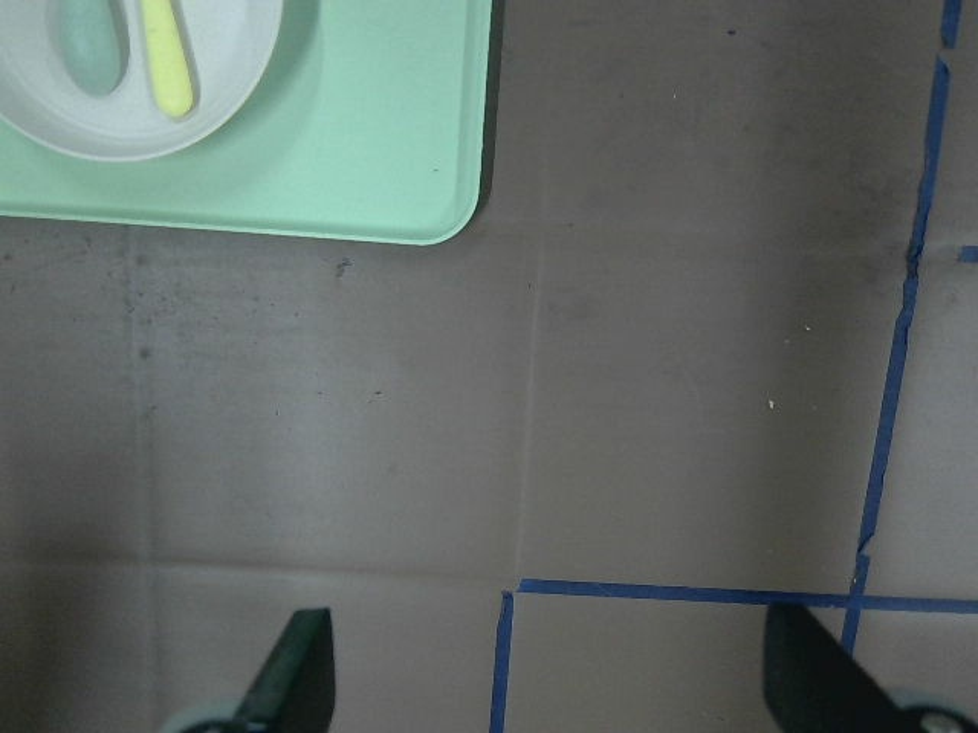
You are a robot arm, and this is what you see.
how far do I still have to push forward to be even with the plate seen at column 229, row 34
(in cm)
27.1 centimeters

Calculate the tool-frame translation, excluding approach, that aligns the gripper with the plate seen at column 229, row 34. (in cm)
16.5 centimeters left, 22.7 centimeters up

